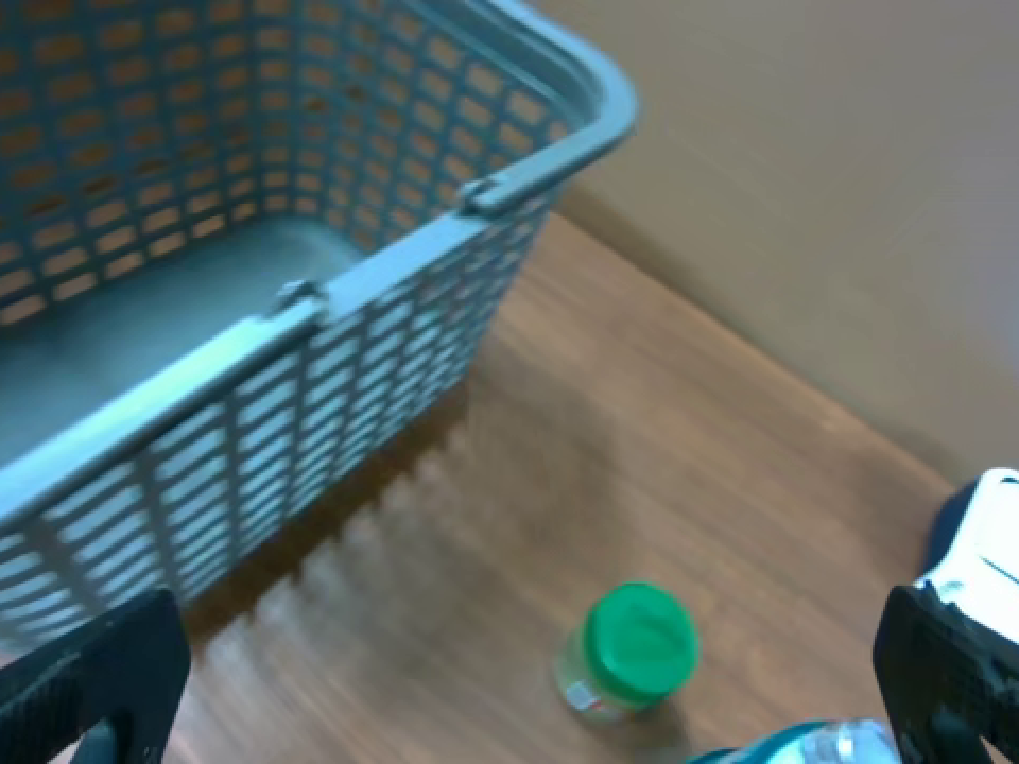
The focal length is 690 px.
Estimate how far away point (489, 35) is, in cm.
42.5
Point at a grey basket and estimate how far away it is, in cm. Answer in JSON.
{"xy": [204, 194], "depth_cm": 55.2}
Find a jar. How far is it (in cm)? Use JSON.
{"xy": [625, 665], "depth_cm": 39.1}
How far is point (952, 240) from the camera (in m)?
0.567
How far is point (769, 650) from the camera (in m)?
0.515
